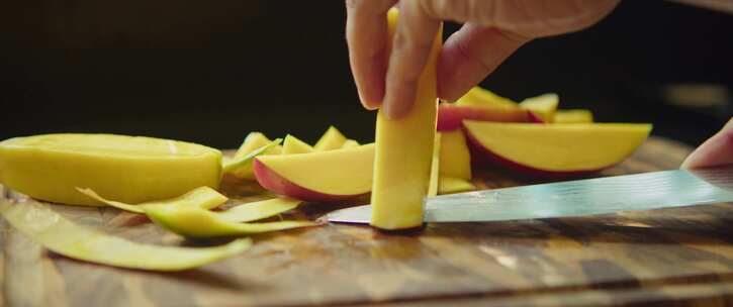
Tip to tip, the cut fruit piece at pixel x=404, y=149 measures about 10.2 centimetres.
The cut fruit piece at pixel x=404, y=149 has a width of 2.7 centimetres.
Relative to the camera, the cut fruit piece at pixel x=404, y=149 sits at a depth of 57.5 centimetres.
